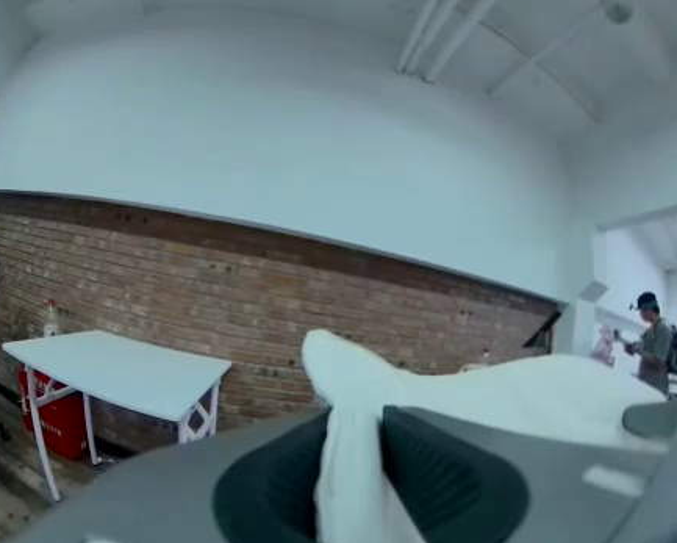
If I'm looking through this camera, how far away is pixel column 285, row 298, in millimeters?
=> 1187 mm
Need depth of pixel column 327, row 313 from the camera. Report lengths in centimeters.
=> 122.0 cm
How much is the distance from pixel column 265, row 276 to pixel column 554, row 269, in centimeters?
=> 214.9 cm
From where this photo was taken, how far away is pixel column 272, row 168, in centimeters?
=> 111.4 cm
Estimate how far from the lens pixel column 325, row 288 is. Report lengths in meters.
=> 1.235 m
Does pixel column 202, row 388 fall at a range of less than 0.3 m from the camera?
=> No
